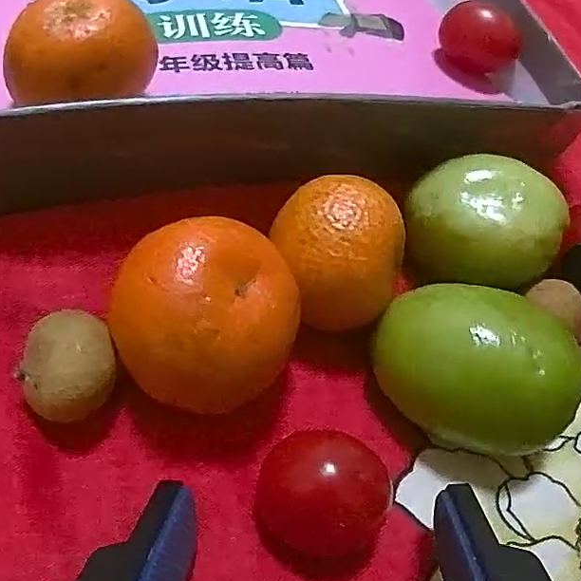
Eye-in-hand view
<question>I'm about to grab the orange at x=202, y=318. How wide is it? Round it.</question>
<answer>approx. 4 centimetres</answer>
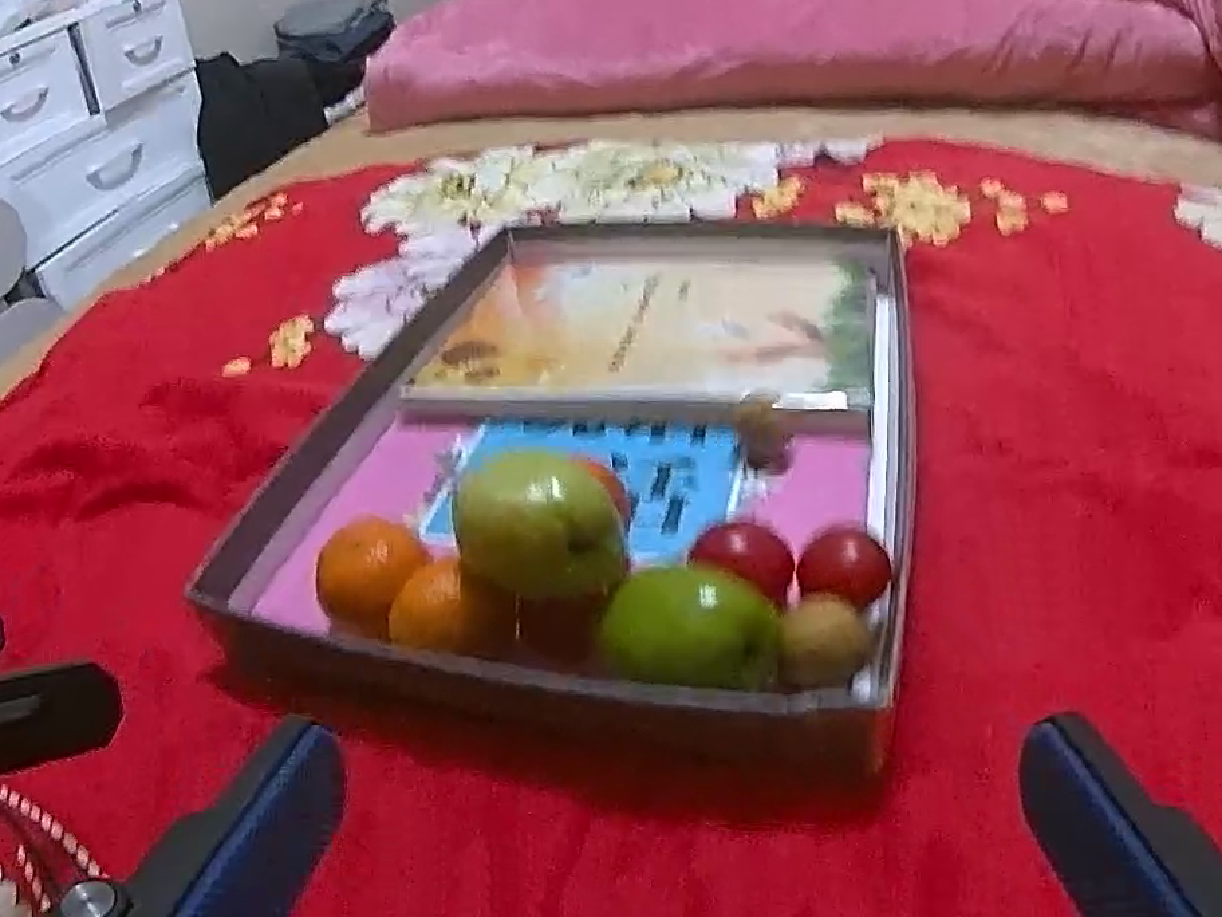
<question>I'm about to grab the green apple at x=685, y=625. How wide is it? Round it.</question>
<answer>approx. 3 centimetres</answer>
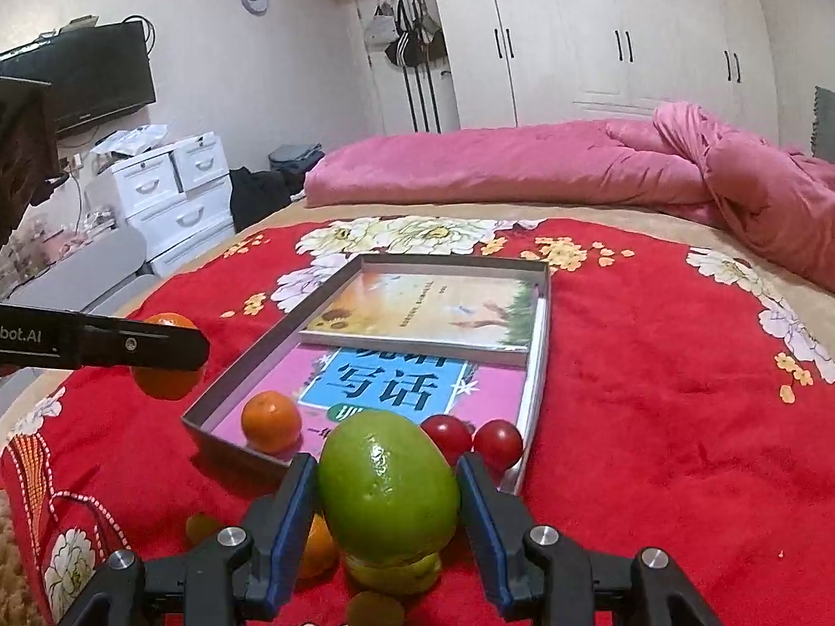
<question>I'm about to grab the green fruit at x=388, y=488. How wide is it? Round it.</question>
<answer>approx. 4 centimetres</answer>
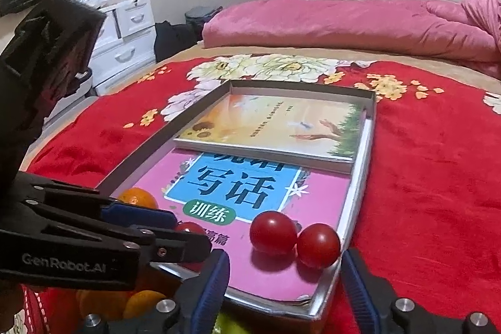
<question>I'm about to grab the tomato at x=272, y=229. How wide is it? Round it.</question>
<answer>approx. 3 centimetres</answer>
